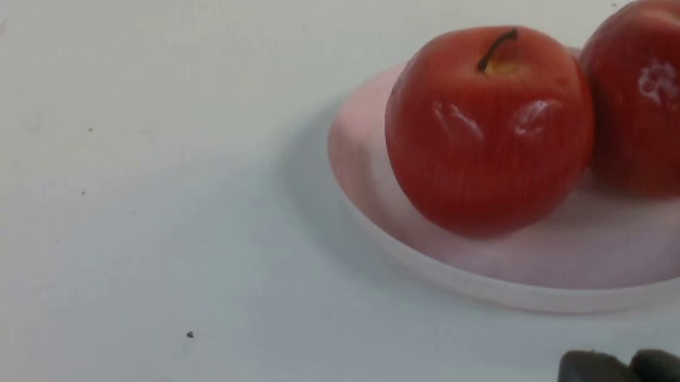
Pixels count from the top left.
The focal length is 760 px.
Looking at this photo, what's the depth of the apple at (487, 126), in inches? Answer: That's 10.4 inches.
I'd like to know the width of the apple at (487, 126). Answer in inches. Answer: Maybe 3.0 inches.
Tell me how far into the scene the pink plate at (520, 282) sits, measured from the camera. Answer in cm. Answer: Maybe 29.5 centimetres.
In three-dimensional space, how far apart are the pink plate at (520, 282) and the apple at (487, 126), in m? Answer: I get 0.067 metres.
